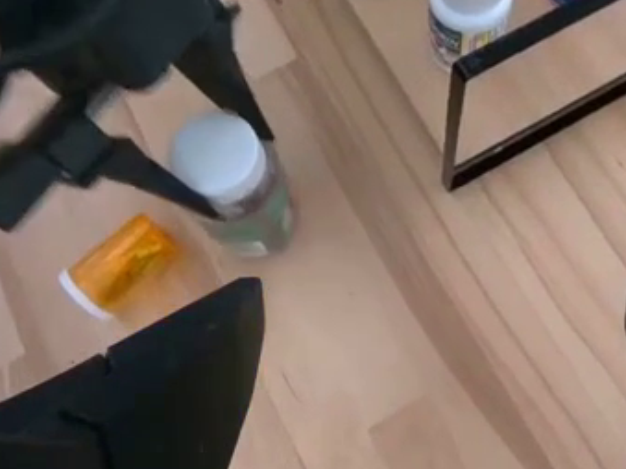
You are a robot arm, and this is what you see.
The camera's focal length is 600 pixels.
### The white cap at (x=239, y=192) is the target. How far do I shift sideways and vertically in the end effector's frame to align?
9.5 cm to the left, 5.5 cm down.

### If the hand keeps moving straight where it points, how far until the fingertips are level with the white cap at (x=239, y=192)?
20.8 cm.

